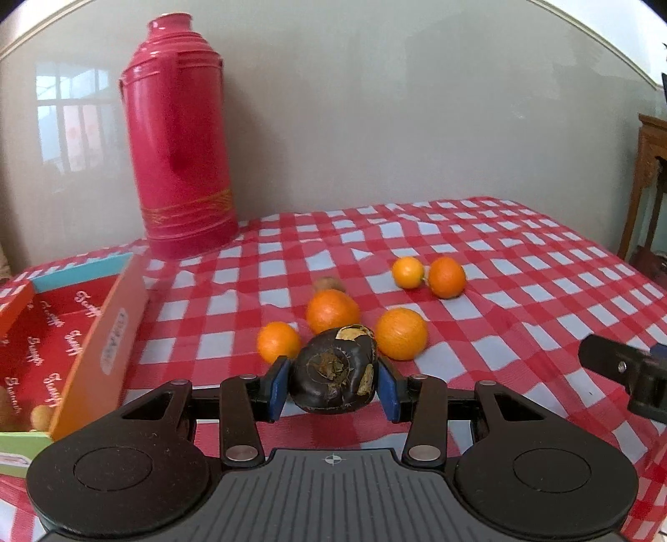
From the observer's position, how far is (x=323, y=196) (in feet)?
1.77

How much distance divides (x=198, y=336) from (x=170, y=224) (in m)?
0.20

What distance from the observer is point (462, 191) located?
58.3 centimetres

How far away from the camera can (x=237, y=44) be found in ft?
1.24

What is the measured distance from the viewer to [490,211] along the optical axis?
20.29 inches

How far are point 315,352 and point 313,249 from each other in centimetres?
25.5

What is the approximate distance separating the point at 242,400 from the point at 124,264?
0.28 meters

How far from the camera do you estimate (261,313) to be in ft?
0.92

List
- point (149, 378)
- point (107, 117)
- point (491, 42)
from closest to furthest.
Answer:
point (149, 378), point (107, 117), point (491, 42)

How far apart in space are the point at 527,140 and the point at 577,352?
0.57 m

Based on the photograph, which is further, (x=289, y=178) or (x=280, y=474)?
(x=289, y=178)

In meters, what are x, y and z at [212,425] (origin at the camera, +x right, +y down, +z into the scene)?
(-0.077, 0.087, 0.174)

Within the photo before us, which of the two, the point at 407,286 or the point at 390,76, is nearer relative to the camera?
the point at 407,286

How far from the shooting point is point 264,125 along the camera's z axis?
1.514ft

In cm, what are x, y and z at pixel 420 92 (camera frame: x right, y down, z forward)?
(16.0, -36.0, 47.3)

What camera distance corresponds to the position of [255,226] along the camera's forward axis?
0.48 m

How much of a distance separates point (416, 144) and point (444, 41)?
0.761ft

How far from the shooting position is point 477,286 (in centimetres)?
30.0

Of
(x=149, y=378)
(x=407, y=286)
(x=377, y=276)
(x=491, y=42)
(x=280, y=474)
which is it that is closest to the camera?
(x=280, y=474)

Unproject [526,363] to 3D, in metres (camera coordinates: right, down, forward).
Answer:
(0.146, 0.057, 0.198)

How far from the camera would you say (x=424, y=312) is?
10.42 inches

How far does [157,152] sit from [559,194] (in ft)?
2.84
